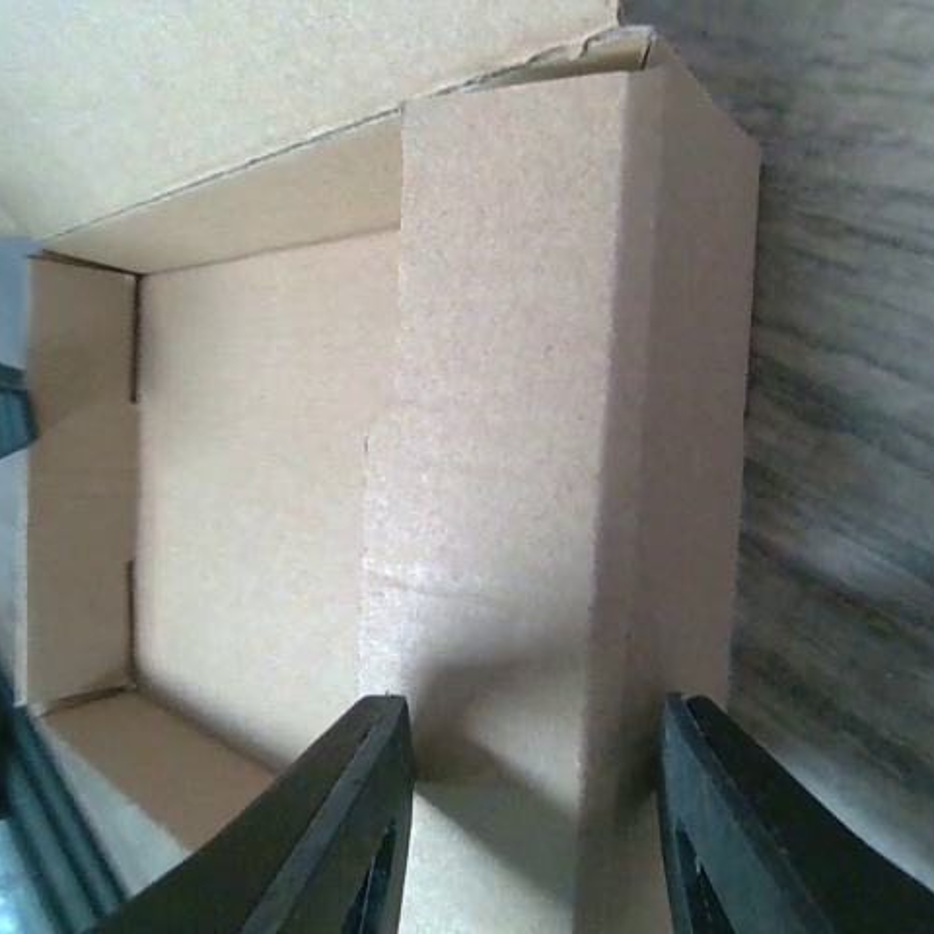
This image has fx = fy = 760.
Q1. Estimate the left/right move needed to align the gripper with the box seen at x=277, y=452. Measure in centimeters. Number only. Count right as positive.
A1. -6.2

Q2. From this vantage point, how far off is the box seen at x=277, y=452 in centimeters? Number only.
A2. 18.3

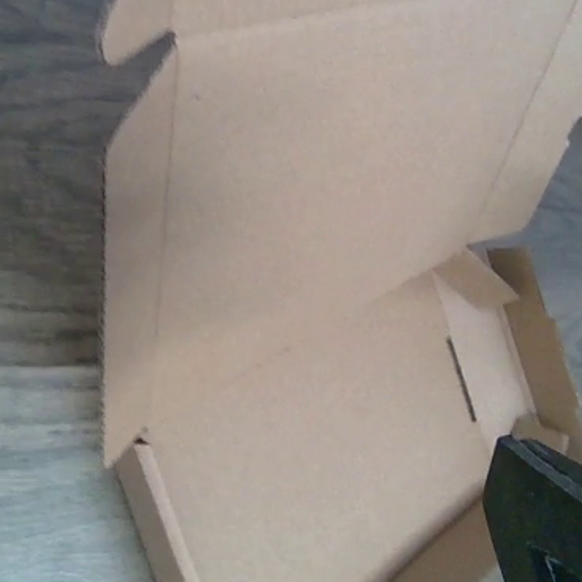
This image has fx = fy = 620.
Q3. Estimate the left/right move needed to align the gripper with the paper box seen at x=394, y=48. Measure in centimeters. Number only. Positive means right.
A3. +5.0

Q4. From this vantage point, how far off is the paper box seen at x=394, y=48 in centimeters? Number only.
A4. 16.9

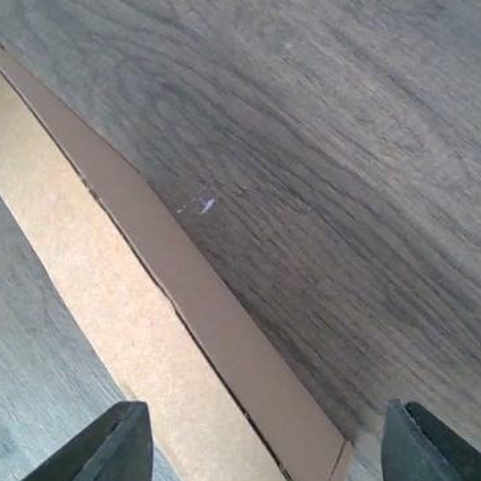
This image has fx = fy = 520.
Q5. Estimate the left/right move needed to align the gripper with the box seen at x=259, y=457. Measure in centimeters. Number only. Count right as positive.
A5. -0.2

Q6. From this vantage point, how far off is the box seen at x=259, y=457 in centimeters? Number only.
A6. 13.9

